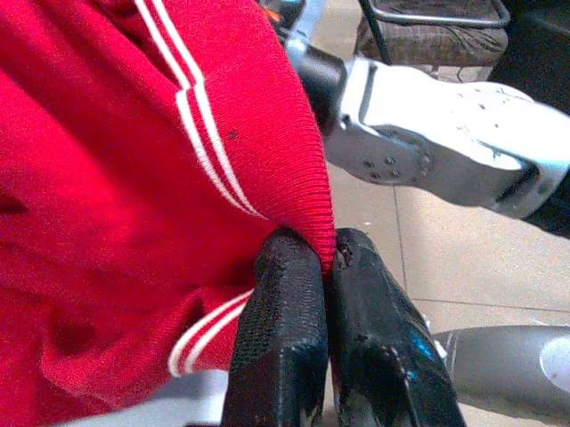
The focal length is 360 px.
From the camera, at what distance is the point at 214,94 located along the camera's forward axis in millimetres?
95

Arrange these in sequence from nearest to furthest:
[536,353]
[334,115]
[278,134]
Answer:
1. [278,134]
2. [334,115]
3. [536,353]

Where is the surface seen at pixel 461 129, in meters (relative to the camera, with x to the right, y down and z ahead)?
(0.088, -0.043, 0.179)

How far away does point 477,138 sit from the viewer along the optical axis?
7.00 inches

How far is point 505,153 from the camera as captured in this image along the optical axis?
17.7 cm

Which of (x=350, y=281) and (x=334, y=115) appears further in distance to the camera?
(x=334, y=115)

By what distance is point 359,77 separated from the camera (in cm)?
19.1

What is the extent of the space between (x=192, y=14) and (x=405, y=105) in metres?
0.123

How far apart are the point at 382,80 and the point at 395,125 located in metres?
0.028

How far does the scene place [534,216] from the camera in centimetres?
20.7

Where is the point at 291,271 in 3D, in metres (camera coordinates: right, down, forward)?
(0.001, 0.011, 0.070)

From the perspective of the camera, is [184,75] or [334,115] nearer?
[184,75]

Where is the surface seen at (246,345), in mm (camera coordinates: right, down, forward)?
(-7, 22, 61)

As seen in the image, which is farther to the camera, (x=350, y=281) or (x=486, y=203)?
(x=486, y=203)

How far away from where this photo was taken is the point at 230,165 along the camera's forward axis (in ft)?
0.294

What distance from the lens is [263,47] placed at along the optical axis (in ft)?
0.305

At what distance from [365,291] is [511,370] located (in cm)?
41.1

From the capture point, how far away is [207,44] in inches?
3.87

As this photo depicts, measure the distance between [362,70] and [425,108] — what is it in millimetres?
39

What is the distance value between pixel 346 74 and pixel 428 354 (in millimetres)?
164

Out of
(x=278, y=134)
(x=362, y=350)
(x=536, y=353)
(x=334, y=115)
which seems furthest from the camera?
(x=536, y=353)

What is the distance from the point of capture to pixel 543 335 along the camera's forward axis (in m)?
0.375
